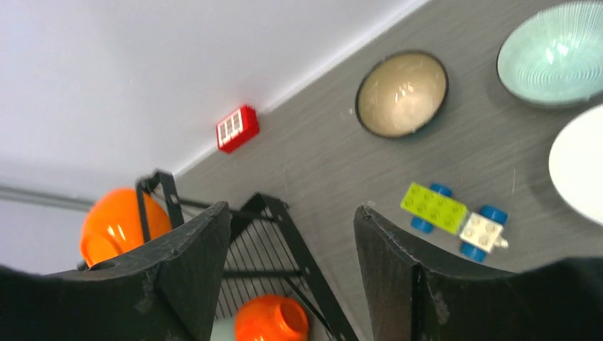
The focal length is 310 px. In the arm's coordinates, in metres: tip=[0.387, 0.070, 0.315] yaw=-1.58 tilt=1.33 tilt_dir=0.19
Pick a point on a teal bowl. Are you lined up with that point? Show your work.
Teal bowl: at (549, 64)
Going straight down, the gripper lands at: (447, 262)
Gap right in the image: about 0.149 m
Gap up in the image: about 0.207 m
Image right, in the arm's axes = (cos(yaw), sin(yaw)) = (cos(-1.58), sin(-1.58)) = (-0.009, -1.000)
Image up, in the arm's axes = (-sin(yaw), cos(yaw)) = (1.000, -0.009)
Move = gap right * image right + gap up * image up = 0.149 * (-0.009, -1.000) + 0.207 * (1.000, -0.009) = (0.206, -0.151) m
Goal = tip + move = (0.387, 0.070) + (0.206, -0.151) = (0.593, -0.081) m
Distance to move = sqrt(0.206^2 + (-0.151)^2) = 0.255 m
Lined up (within 0.02 m)? 0.255 >= 0.02, so no
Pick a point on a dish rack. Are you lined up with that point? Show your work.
Dish rack: at (264, 271)
Going straight down, the gripper lands at: (447, 262)
Gap right in the image: about -0.173 m
Gap up in the image: about -0.011 m
Image right, in the arm's axes = (cos(yaw), sin(yaw)) = (cos(-1.58), sin(-1.58)) = (-0.009, -1.000)
Image up, in the arm's axes = (-sin(yaw), cos(yaw)) = (1.000, -0.009)
Move = gap right * image right + gap up * image up = -0.173 * (-0.009, -1.000) + (-0.011) * (1.000, -0.009) = (-0.009, 0.173) m
Goal = tip + move = (0.387, 0.070) + (-0.009, 0.173) = (0.378, 0.243) m
Distance to move = sqrt((-0.009)^2 + 0.173^2) = 0.173 m
Lined up (within 0.02 m)? 0.173 >= 0.02, so no
